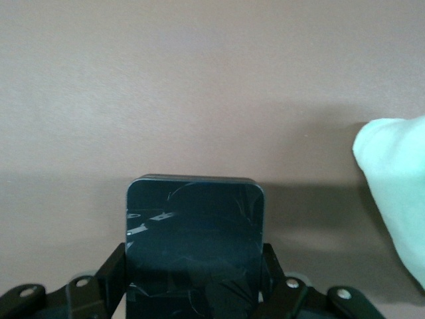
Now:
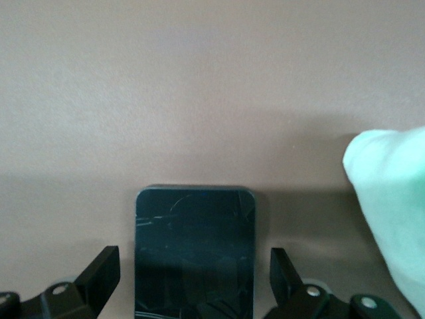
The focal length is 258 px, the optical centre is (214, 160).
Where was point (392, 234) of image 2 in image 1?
[402, 215]
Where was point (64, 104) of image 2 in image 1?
[85, 98]
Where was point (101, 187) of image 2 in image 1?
[123, 177]
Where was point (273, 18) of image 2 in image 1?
[285, 12]
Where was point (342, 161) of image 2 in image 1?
[352, 148]
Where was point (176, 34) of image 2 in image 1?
[192, 29]
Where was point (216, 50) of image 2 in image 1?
[230, 44]
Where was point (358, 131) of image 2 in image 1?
[368, 120]
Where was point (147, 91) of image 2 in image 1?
[165, 84]
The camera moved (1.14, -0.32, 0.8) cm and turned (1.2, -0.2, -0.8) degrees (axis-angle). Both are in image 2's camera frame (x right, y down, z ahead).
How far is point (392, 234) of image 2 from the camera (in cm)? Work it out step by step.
Same point in image 1: (402, 215)
Lens distortion: small
Without the rotation = (402, 215) rotated by (-1.2, 0.2, 0.8) degrees = (403, 223)
Parallax in x = 403 − 392 = 11 px
Pixels from centre = 403 − 214 = 189 px
Depth = (focal length × move right − pixels from centre × move ahead) / parallax = (258 × 1.14 − 189 × 0.8) / 11 = (294.12 − 151.2) / 11 = 142.92 / 11 = 13.0 cm
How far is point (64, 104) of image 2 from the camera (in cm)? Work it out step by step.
Same point in image 1: (85, 98)
Lens distortion: small
Without the rotation = (85, 98) rotated by (-1.2, 0.2, 0.8) degrees = (88, 102)
Parallax in x = 88 − 64 = 24 px
Pixels from centre = 88 − 214 = -126 px
Depth = (focal length × move right − pixels from centre × move ahead) / parallax = (258 × 1.14 − (-126) × 0.8) / 24 = (294.12 − (-100.8)) / 24 = 394.92 / 24 = 16.5 cm
